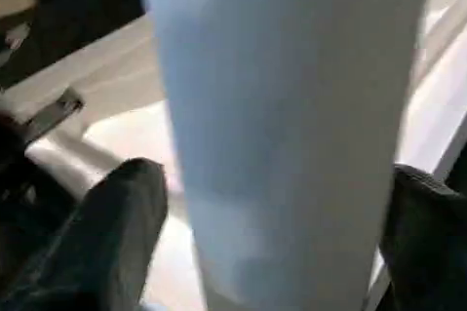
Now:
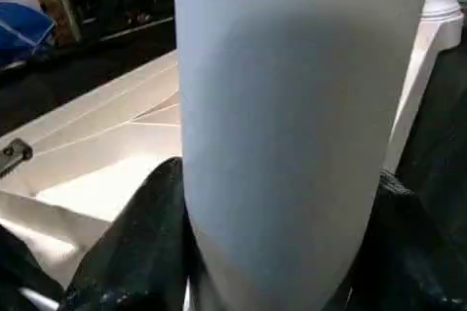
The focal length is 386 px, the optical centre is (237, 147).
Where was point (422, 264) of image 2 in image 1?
on the gripper
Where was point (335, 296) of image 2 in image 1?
on the gripper
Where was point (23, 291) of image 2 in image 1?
hidden
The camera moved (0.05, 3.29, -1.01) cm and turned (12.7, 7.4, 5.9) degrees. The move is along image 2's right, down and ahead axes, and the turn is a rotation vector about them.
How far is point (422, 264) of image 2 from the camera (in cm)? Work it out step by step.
Match in image 1: it moves with the camera, so can't triangulate
Depth by eye ≈ 5.6 cm
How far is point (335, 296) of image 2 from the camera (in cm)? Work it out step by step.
Match in image 1: it moves with the camera, so can't triangulate
Depth by eye ≈ 7.1 cm
